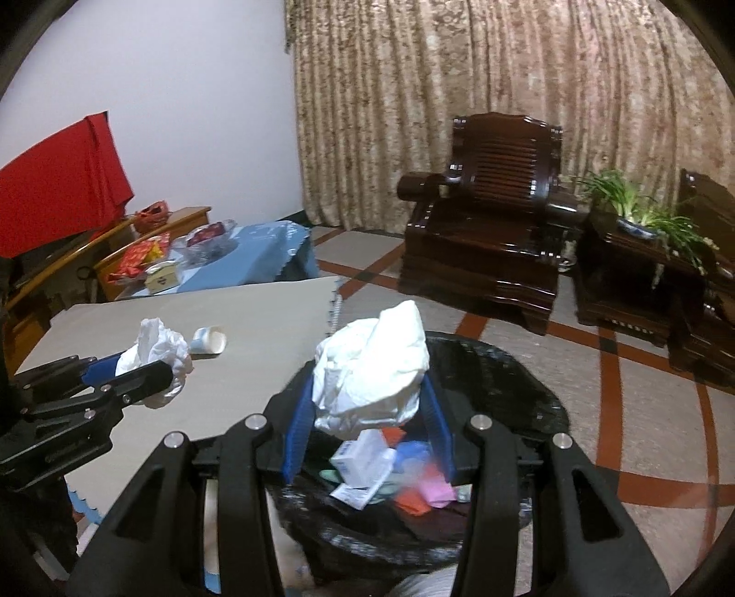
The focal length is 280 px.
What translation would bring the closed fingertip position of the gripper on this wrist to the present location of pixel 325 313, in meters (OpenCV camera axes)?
(-0.089, -0.011, 0.431)

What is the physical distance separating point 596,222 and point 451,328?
0.95 meters

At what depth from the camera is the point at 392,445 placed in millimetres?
396

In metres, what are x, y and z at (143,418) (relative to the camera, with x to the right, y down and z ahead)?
(-0.372, 0.193, 0.321)

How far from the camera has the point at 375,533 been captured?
23.3cm

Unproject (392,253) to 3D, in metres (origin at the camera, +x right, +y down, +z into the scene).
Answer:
(0.167, -0.339, 1.975)

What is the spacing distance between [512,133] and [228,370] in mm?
1783

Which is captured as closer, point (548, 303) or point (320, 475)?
point (320, 475)

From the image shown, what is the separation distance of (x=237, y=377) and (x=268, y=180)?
7.461 feet

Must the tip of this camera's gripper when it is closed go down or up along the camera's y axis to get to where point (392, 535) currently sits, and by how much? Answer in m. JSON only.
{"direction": "down", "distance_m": 0.197}

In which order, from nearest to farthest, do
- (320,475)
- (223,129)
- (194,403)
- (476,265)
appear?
(320,475) < (194,403) < (476,265) < (223,129)

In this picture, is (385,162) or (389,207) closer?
(385,162)

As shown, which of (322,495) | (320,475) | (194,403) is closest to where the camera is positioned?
(322,495)

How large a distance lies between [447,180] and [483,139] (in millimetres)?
365

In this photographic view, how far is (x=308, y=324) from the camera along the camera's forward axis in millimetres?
519

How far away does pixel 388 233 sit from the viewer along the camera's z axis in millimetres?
2329

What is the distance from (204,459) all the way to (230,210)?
234.8cm

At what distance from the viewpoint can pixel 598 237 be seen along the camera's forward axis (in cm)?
100.0

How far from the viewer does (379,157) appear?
203.9 cm

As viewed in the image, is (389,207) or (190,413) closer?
(190,413)

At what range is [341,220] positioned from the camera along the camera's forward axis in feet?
8.26

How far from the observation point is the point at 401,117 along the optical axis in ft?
5.83

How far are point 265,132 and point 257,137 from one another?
0.355 feet

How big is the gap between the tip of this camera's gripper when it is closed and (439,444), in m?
0.06

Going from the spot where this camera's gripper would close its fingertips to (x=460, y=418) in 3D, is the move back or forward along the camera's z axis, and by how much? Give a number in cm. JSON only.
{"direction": "back", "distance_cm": 4.9}

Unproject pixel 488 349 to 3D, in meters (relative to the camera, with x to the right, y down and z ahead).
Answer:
(0.168, 0.068, 0.369)

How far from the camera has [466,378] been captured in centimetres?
38.6
